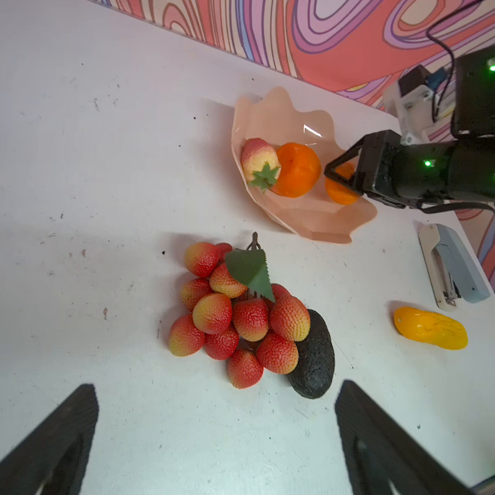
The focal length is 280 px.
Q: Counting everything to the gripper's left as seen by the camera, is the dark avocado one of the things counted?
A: No
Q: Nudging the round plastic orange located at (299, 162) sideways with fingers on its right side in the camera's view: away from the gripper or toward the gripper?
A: Toward the gripper
